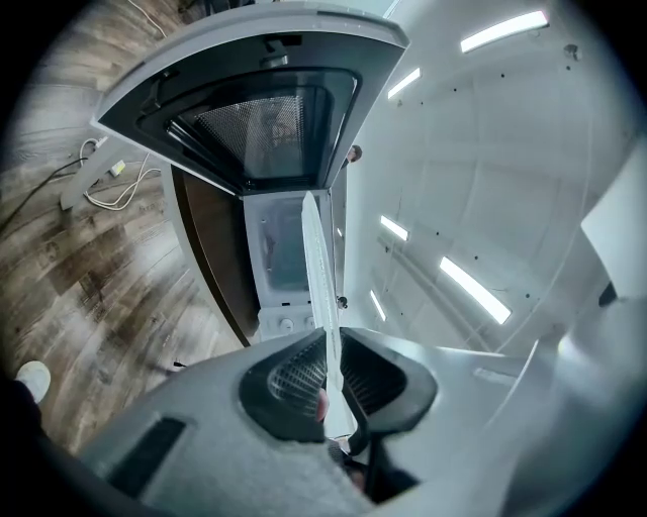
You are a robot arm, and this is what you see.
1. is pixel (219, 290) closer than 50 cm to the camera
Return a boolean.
true
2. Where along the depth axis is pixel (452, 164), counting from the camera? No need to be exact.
227 cm
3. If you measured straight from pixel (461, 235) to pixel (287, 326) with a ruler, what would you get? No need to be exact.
346 cm
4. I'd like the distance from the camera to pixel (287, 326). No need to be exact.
42 cm
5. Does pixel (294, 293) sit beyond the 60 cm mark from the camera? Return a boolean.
false
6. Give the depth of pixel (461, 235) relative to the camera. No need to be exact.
241 cm
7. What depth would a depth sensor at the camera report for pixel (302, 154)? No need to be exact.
23 cm
